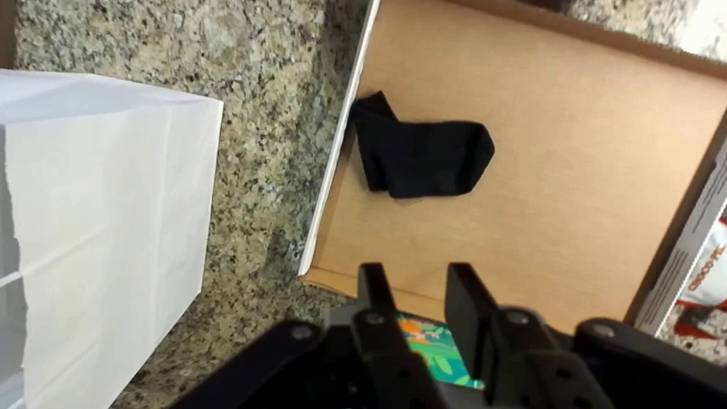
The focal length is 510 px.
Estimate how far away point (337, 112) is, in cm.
55.0
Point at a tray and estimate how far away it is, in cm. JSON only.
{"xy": [553, 208], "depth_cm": 56.5}
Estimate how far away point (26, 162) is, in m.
0.24
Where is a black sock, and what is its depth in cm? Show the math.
Pixel: (429, 160)
Edges: (400, 199), (425, 122)
Apparent size = √((425 - 400)² + (199 - 122)²) = 81 px
Actual size ≈ 8.5 cm
Distance from the camera = focal length · actual size / apparent size = 510 · 8.5 / 81 = 53.5 cm
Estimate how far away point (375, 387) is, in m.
0.09
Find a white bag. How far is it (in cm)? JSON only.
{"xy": [110, 229], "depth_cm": 33.9}
